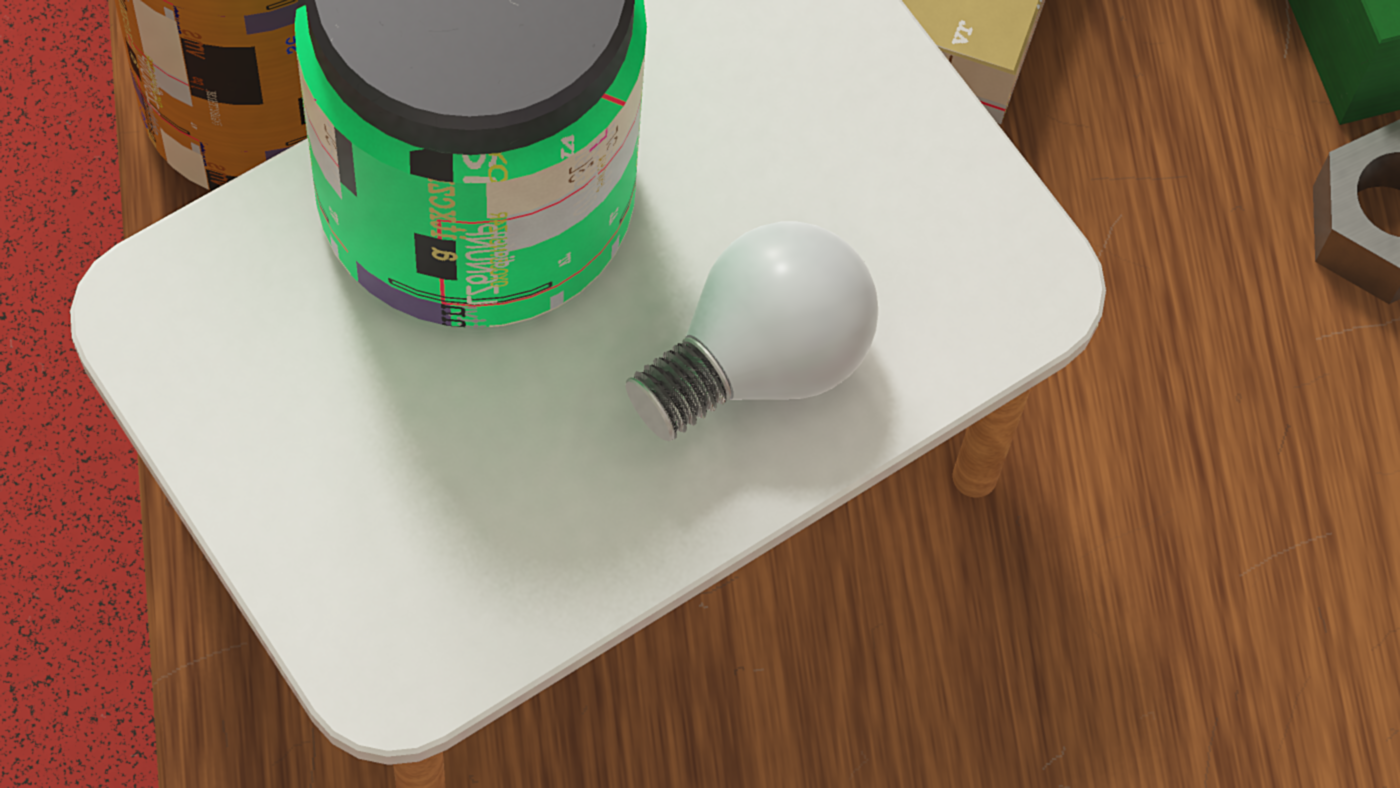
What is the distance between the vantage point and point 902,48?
77.9 centimetres

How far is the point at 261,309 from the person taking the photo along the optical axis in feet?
2.446

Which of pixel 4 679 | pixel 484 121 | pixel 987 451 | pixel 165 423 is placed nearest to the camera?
pixel 484 121

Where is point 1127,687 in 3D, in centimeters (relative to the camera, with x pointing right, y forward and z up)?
(10.7, 83.3, -7.3)

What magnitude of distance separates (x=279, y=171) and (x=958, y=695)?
0.706 ft

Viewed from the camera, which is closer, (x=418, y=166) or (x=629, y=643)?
(x=418, y=166)

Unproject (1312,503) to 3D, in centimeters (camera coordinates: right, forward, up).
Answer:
(15.7, 85.4, -2.8)

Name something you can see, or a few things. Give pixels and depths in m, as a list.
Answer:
- bulb [764, 327]: 0.712 m

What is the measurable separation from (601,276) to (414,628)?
3.66 inches

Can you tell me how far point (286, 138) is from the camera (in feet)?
2.746

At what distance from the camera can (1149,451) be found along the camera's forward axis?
857 millimetres

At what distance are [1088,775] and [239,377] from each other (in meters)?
0.236

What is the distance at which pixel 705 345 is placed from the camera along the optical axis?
2.353ft

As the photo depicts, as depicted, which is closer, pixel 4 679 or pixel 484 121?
pixel 484 121

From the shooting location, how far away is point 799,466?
737mm

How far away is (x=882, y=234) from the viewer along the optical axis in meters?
0.760

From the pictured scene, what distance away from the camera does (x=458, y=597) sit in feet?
2.367

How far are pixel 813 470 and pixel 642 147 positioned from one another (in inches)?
3.45
